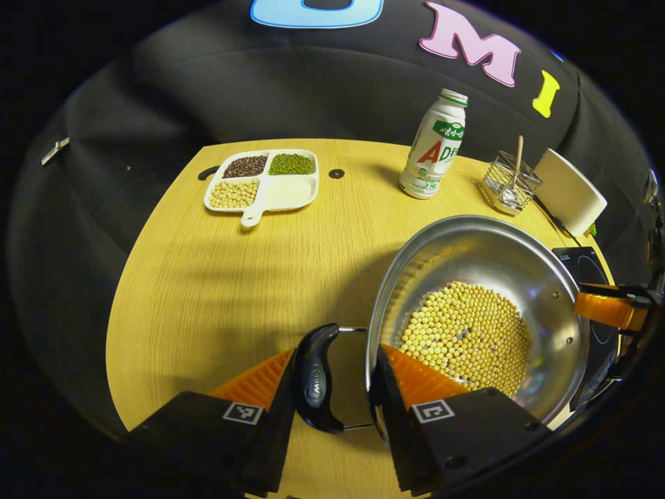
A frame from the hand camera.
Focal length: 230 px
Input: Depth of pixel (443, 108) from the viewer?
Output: 20.0 cm
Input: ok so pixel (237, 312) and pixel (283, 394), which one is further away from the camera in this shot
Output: Pixel (237, 312)
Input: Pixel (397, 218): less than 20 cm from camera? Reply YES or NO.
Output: NO
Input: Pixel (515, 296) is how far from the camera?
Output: 20.6 cm
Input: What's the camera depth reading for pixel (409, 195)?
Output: 33.0 cm
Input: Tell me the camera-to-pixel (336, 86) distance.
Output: 37.3 cm
